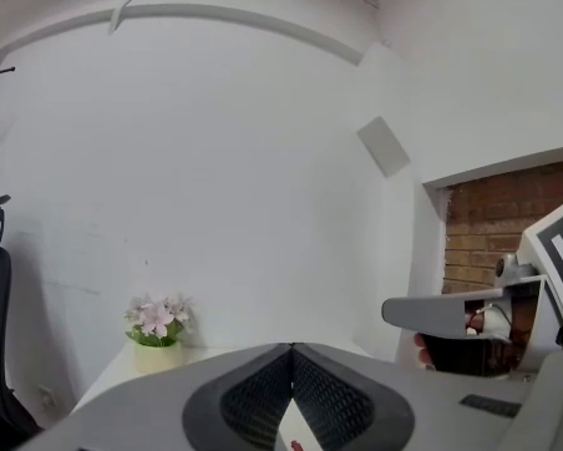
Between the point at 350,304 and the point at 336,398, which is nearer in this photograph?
the point at 336,398

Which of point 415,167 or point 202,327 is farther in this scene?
point 415,167

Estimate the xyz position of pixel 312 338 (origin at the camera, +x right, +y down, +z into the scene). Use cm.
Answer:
(11.1, 41.9, 61.8)

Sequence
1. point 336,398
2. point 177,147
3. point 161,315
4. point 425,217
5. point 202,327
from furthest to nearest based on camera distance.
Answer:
point 425,217 → point 177,147 → point 202,327 → point 161,315 → point 336,398

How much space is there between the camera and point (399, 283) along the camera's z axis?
622 mm

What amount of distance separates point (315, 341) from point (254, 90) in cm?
101.0

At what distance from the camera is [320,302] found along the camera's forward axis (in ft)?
2.114

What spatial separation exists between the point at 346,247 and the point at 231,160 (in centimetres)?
52.9

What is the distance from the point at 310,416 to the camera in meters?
0.069

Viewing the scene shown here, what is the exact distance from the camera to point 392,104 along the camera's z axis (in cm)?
66.7

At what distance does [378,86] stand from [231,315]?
106.4cm

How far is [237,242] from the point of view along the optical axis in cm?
59.6

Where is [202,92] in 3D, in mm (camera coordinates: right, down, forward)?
(-300, -506, 622)

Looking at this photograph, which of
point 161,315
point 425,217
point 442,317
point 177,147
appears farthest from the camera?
point 425,217

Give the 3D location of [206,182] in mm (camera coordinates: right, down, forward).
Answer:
(-244, -142, 593)

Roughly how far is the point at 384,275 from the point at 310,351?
0.751m

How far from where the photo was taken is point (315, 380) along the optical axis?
2.80 inches

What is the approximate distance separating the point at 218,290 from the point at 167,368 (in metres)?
0.267

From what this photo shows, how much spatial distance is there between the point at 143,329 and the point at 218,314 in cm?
25.0

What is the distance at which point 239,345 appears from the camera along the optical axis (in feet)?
1.804

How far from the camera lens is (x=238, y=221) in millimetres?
605

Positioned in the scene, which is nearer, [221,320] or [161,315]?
[161,315]

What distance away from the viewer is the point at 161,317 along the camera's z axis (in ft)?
1.180
